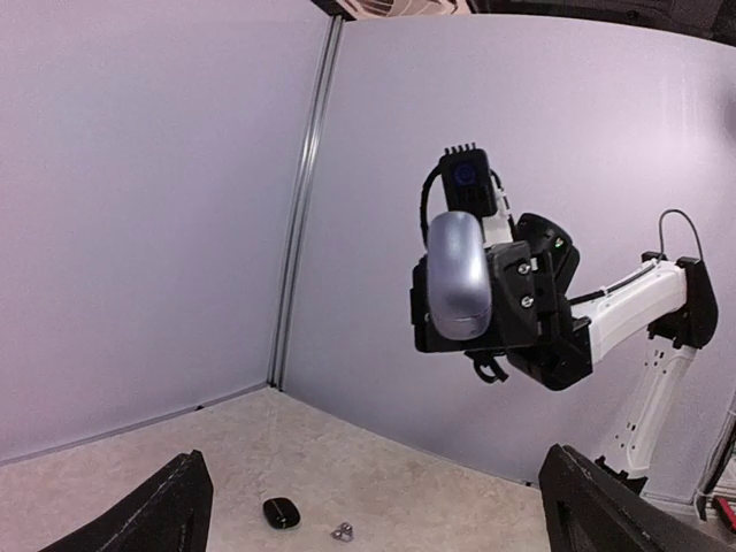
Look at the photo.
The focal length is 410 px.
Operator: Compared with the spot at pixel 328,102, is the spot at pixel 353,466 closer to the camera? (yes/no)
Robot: Yes
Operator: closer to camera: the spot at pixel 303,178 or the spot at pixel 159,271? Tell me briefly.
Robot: Pretty sure it's the spot at pixel 159,271.
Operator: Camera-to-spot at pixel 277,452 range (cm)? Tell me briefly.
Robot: Close to 66cm.
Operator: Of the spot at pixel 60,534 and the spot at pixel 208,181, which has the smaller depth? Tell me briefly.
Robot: The spot at pixel 60,534 is closer to the camera.
